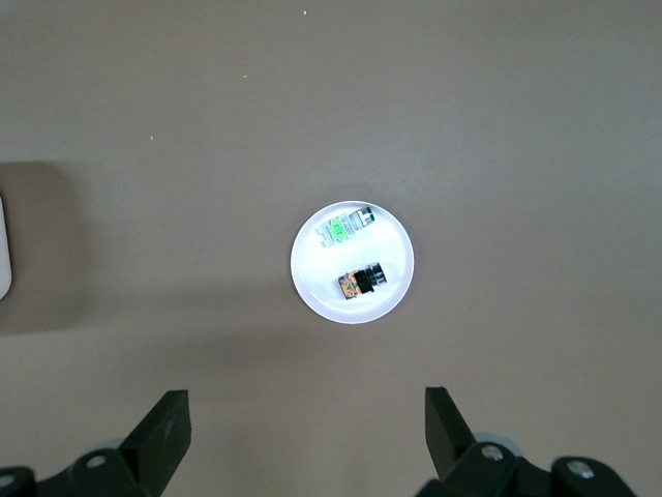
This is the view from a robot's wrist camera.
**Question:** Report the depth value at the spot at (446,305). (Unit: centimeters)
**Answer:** approx. 62.5 centimeters

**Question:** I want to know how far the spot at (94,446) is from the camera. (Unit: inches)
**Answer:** approx. 24.7 inches

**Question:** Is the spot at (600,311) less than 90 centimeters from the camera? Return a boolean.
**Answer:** true

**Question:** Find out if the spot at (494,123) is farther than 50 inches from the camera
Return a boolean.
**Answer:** false

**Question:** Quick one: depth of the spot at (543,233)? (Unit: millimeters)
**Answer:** approx. 620 millimeters

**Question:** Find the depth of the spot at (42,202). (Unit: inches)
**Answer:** approx. 23.5 inches

